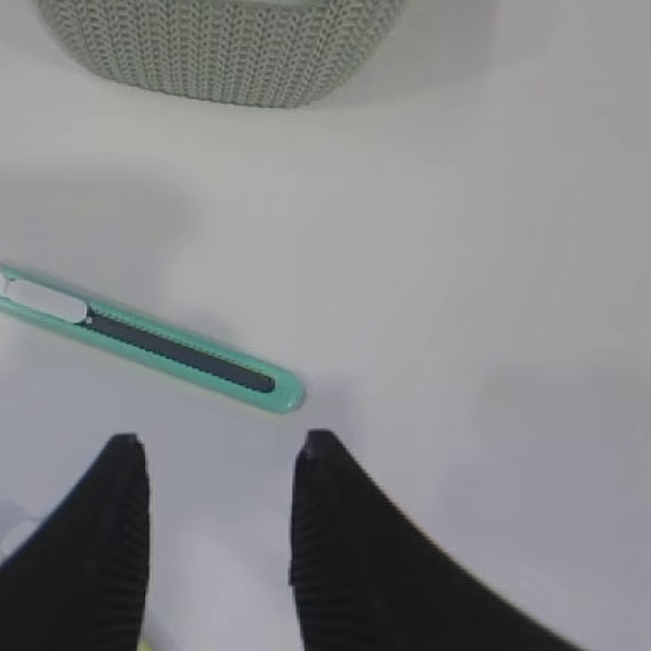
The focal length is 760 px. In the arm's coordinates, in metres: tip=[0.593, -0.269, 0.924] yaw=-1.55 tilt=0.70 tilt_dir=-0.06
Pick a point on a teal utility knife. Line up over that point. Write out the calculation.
Teal utility knife: at (130, 334)
Where the gripper would land: (183, 481)
Error right in the picture ≈ -0.019 m
Error up in the picture ≈ 0.050 m
Picture right, in the arm's axes = (cos(yaw), sin(yaw)) = (cos(-1.55), sin(-1.55)) = (0.021, -1.000)
Picture up, in the arm's axes = (-sin(yaw), cos(yaw)) = (1.000, 0.021)
Move = error right × picture right + error up × picture up = -0.019 × (0.021, -1.000) + 0.050 × (1.000, 0.021) = (0.050, 0.020) m
New position = tip + move = (0.593, -0.269) + (0.050, 0.020) = (0.643, -0.249) m
Distance to move = √(0.050² + 0.020²) = 0.054 m
Lined up to begin with (within 0.02 m)? 0.054 ≥ 0.02, so no
